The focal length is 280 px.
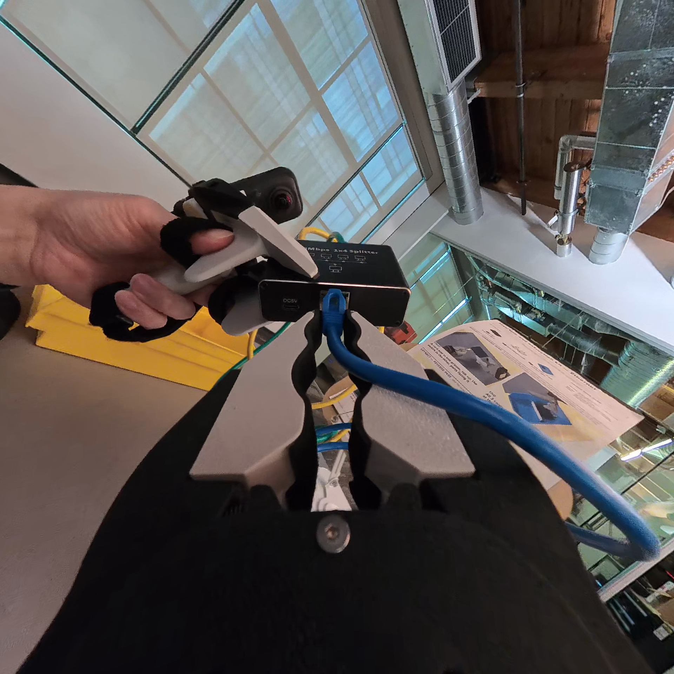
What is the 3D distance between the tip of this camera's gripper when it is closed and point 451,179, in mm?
3406

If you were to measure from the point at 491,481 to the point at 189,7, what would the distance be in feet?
10.014

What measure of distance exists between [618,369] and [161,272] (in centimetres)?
495.4

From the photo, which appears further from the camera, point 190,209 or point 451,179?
point 451,179

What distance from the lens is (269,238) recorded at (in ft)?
0.506

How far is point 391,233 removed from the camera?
12.286ft

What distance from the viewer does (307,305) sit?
0.523 ft

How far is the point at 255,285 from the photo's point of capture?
208 mm

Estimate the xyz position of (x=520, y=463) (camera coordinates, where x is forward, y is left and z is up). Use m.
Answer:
(0.066, -0.043, -0.030)

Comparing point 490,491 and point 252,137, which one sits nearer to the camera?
point 490,491

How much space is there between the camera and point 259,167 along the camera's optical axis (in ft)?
8.641

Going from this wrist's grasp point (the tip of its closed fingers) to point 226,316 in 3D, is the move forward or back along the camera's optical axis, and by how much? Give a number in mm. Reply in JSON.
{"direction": "forward", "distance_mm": 47}

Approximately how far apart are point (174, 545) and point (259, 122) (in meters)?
3.107

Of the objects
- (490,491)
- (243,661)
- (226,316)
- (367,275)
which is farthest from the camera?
(226,316)

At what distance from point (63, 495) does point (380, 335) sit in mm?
323

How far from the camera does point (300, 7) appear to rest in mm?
2146

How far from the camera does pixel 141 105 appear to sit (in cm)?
202.9

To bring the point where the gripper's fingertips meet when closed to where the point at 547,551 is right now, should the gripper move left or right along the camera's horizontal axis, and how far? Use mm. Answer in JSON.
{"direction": "right", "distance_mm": 40}

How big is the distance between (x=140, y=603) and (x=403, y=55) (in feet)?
12.158

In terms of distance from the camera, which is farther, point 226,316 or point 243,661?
point 226,316

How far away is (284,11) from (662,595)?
714.8 cm

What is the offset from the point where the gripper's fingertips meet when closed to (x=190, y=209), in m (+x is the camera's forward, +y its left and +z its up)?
(0.062, 0.110, 0.086)

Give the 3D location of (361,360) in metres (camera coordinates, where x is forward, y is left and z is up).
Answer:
(0.095, -0.008, -0.008)

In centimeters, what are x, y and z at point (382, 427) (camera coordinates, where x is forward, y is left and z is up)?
(7.5, -1.2, -2.4)

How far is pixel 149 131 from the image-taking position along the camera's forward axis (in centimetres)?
213.2

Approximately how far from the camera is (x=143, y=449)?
33.8 centimetres

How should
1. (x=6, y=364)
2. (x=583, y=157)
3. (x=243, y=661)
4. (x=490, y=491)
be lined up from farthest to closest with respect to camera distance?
(x=583, y=157) > (x=6, y=364) > (x=490, y=491) > (x=243, y=661)
